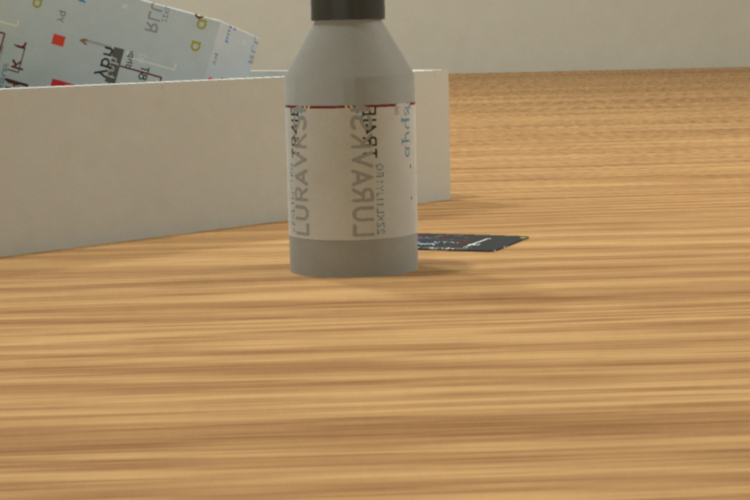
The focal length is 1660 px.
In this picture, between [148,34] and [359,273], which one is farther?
[148,34]

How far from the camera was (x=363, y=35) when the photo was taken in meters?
0.656

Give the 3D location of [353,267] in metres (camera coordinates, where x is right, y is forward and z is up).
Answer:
(-0.009, 0.657, -0.007)

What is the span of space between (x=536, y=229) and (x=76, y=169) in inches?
8.75

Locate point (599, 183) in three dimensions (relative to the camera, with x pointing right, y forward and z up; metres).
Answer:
(0.141, 1.044, 0.042)

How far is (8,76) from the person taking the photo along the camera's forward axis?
0.908 meters

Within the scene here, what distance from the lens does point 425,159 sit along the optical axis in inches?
37.36

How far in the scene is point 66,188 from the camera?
0.771m

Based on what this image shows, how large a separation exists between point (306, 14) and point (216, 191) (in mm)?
3458

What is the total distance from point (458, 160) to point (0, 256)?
575mm

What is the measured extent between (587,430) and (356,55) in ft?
0.943

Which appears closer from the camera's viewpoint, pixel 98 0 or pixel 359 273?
pixel 359 273

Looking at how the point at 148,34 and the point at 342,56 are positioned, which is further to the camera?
the point at 148,34

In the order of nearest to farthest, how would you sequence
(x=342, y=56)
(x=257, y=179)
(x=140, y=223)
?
(x=342, y=56), (x=140, y=223), (x=257, y=179)

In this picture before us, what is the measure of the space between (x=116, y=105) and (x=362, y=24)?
17.7 cm

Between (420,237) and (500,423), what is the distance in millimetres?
379

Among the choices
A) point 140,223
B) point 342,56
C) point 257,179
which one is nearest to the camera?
point 342,56

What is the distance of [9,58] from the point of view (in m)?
0.908

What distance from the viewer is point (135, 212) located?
0.802m

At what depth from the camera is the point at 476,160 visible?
1265 millimetres

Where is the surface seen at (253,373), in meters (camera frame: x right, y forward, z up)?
(-0.035, 0.472, -0.035)

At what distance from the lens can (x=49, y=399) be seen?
1.456 ft

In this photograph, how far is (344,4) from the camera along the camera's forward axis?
0.655 meters
